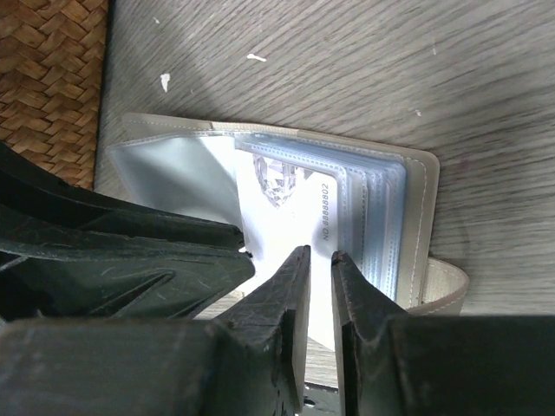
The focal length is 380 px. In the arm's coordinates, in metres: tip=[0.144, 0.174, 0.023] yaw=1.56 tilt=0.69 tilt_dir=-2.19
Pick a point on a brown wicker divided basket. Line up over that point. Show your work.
Brown wicker divided basket: at (34, 39)
Spot straight below the gripper: (344, 237)
Error right in the picture ~ -0.140 m
Error up in the picture ~ 0.076 m
Picture right, in the arm's axes = (cos(yaw), sin(yaw)) = (cos(1.56), sin(1.56)) = (0.011, 1.000)
Picture up, in the arm's axes = (-sin(yaw), cos(yaw)) = (-1.000, 0.011)
Move = error right * picture right + error up * picture up = -0.140 * (0.011, 1.000) + 0.076 * (-1.000, 0.011) = (-0.078, -0.139) m
Target = tip + move = (0.144, 0.174) + (-0.078, -0.139) = (0.066, 0.035) m
Length of the move = sqrt((-0.078)**2 + (-0.139)**2) = 0.159 m
Lined up before moving (within 0.02 m)? 0.159 >= 0.02, so no
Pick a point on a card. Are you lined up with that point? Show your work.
Card: at (287, 194)
Spot straight below the gripper: (344, 237)
Error right in the picture ~ -0.022 m
Error up in the picture ~ 0.019 m
Picture right, in the arm's axes = (cos(yaw), sin(yaw)) = (cos(1.56), sin(1.56)) = (0.011, 1.000)
Picture up, in the arm's axes = (-sin(yaw), cos(yaw)) = (-1.000, 0.011)
Move = error right * picture right + error up * picture up = -0.022 * (0.011, 1.000) + 0.019 * (-1.000, 0.011) = (-0.019, -0.022) m
Target = tip + move = (0.144, 0.174) + (-0.019, -0.022) = (0.125, 0.152) m
Length of the move = sqrt((-0.019)**2 + (-0.022)**2) = 0.029 m
Lined up (within 0.02 m)? 0.029 >= 0.02, so no
